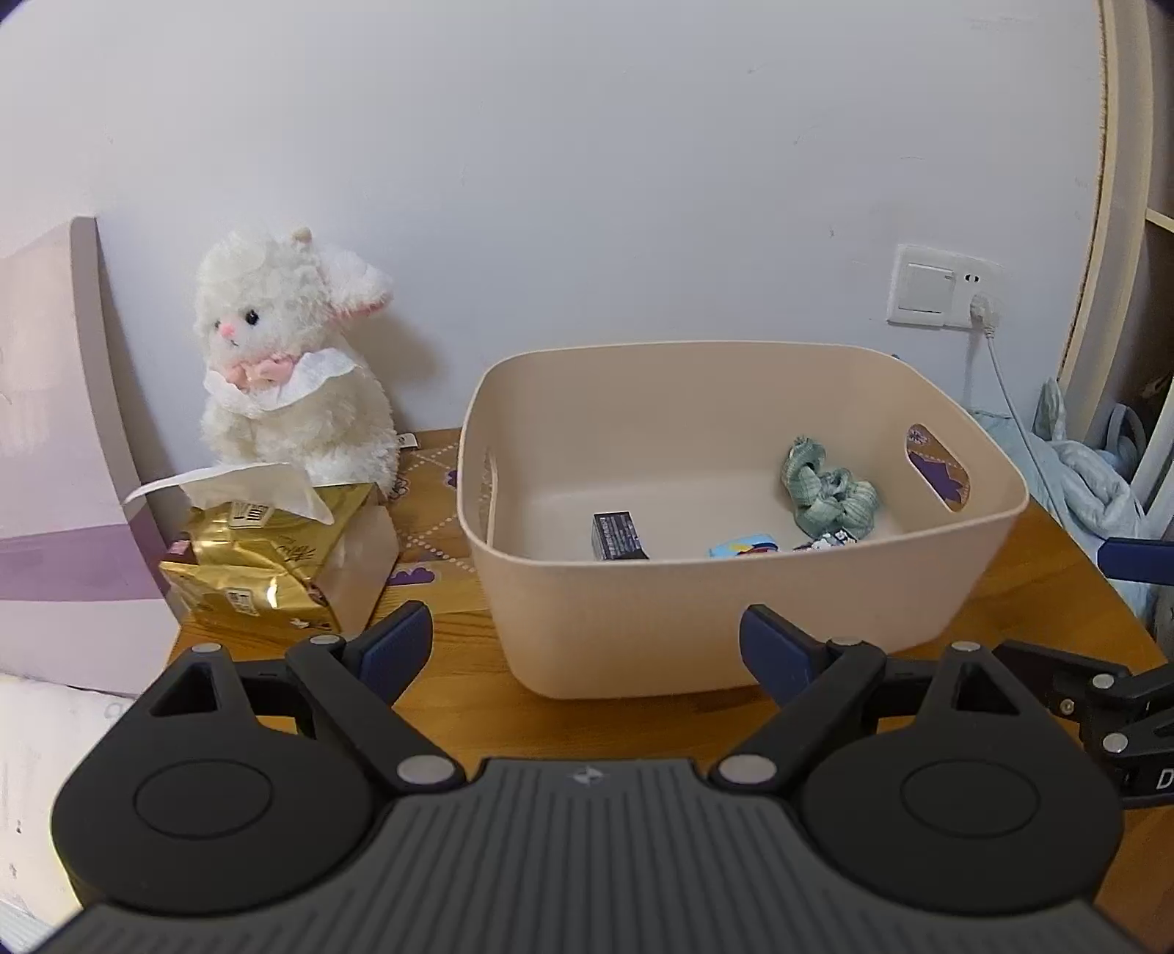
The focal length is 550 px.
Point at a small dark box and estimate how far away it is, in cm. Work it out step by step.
Pixel: (618, 536)
Edge pixels: (591, 536), (637, 535)
Apparent size = √((637 − 591)² + (536 − 535)²) = 46 px
Real size ≈ 2.9 cm
Depth = focal length × real size / apparent size = 550 × 2.9 / 46 = 34.7 cm
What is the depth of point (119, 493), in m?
0.38
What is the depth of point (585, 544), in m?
0.38
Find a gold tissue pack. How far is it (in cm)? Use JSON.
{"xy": [272, 566], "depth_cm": 27.5}
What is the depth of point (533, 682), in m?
0.26
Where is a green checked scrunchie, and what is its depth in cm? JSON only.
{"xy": [830, 496], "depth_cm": 37.4}
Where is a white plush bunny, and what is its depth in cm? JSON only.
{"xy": [294, 368], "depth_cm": 33.6}
